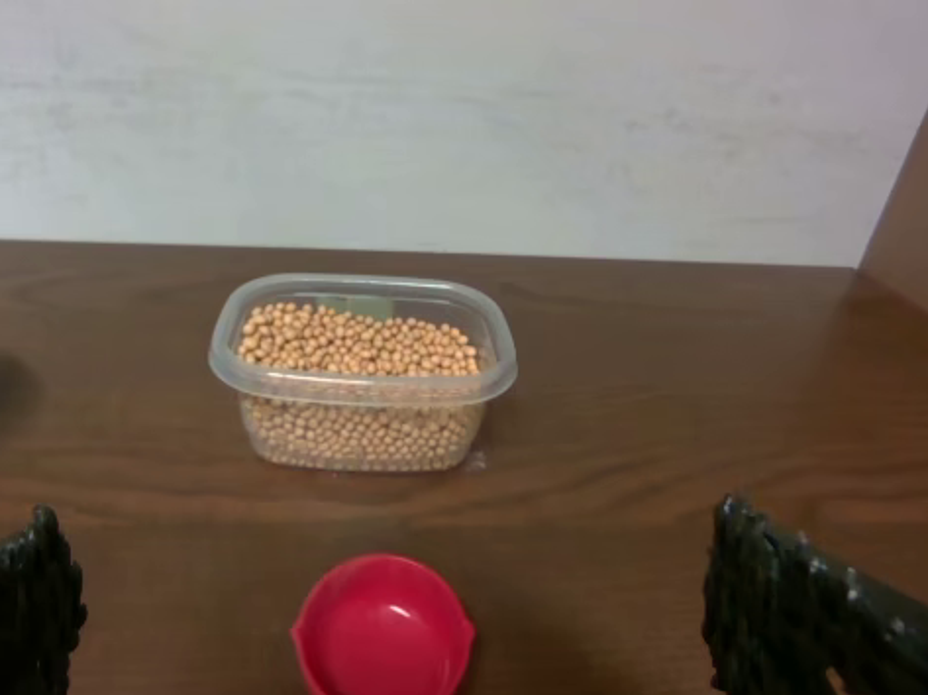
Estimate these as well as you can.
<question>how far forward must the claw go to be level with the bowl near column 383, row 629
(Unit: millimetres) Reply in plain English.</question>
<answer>Moving straight along its axis, the tool tip reaches the level of the bowl near column 383, row 629 after 112mm.</answer>
